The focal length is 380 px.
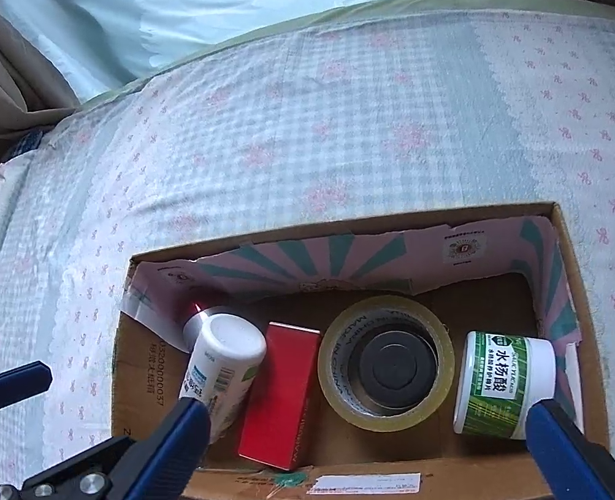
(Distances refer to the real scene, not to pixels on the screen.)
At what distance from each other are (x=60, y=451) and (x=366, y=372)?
41.9 centimetres

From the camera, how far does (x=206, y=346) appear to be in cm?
24.2

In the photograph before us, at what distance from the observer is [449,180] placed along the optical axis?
327 mm

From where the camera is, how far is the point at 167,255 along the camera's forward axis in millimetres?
279

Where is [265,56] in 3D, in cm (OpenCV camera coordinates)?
(-7.2, -29.4, 52.0)

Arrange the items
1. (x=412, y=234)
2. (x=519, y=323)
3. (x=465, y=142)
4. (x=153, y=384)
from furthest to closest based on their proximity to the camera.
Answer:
(x=465, y=142), (x=153, y=384), (x=519, y=323), (x=412, y=234)

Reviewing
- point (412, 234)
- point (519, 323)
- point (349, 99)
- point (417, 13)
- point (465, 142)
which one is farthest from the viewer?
point (417, 13)

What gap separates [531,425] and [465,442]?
16.2 centimetres

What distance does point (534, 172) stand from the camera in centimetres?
30.0

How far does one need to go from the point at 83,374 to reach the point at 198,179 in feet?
0.91

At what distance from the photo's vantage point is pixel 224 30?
86.7 cm

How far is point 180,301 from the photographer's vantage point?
32.0cm

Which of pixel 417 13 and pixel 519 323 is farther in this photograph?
pixel 417 13

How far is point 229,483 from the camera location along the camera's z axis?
0.21m

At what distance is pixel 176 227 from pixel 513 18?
53.3cm

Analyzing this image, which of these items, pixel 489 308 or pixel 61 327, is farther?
pixel 61 327

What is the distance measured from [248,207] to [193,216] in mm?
74

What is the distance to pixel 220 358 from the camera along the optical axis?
23.8 centimetres

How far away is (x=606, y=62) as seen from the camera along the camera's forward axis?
330mm

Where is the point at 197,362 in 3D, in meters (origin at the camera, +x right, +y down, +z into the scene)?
(-0.079, 0.075, 0.247)

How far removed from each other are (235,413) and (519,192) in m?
0.30

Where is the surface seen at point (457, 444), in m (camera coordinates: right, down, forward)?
(0.106, 0.139, 0.230)

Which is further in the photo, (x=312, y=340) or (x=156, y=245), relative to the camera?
(x=156, y=245)
